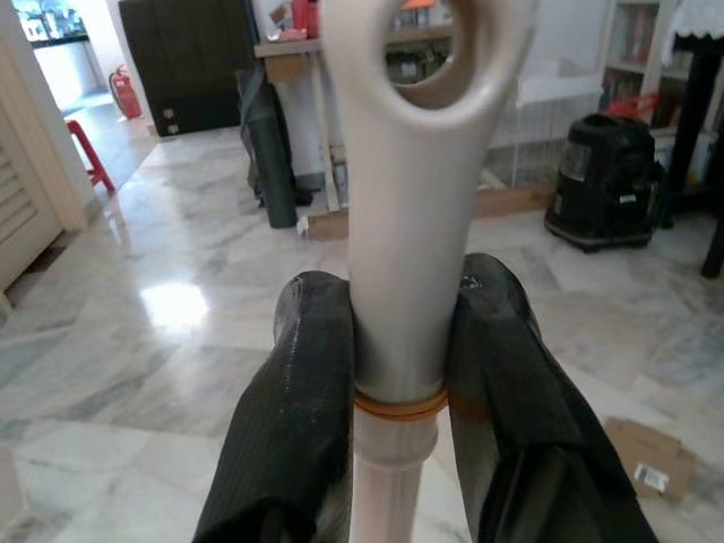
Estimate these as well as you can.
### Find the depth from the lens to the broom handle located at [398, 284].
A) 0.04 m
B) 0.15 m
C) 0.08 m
C

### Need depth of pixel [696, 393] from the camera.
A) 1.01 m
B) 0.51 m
A

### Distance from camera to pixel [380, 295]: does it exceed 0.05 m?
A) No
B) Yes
B

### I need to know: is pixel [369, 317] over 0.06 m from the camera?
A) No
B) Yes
B

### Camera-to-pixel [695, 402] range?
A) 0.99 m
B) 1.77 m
A

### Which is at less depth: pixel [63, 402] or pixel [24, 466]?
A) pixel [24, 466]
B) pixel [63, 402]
A

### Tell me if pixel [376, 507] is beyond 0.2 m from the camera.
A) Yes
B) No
B

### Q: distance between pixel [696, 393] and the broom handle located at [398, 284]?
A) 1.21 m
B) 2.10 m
A

